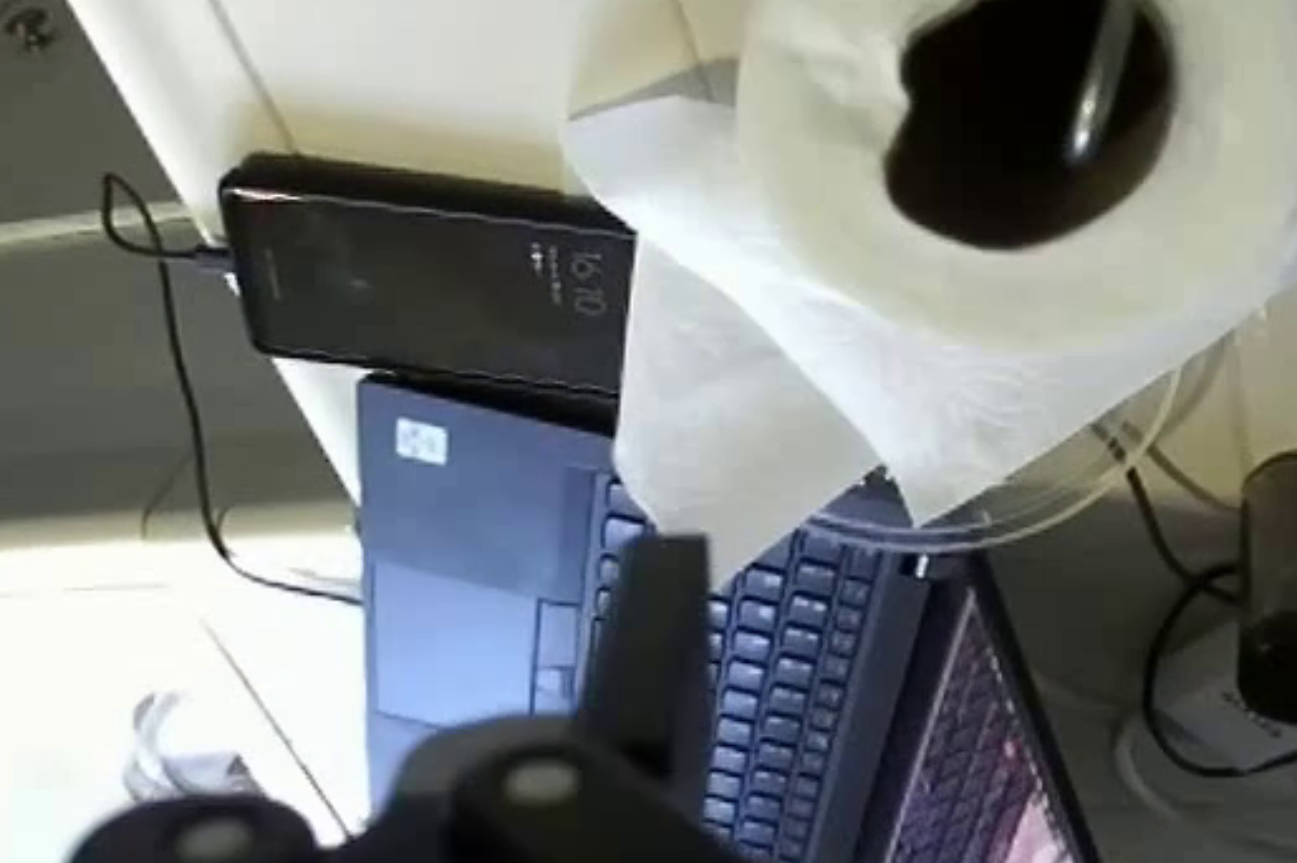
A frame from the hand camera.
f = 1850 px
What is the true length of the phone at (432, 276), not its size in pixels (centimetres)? Measured along its longest side, the phone at (432, 276) is about 14.2 cm.
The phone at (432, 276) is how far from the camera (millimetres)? The distance between the lens and the phone at (432, 276) is 651 mm.
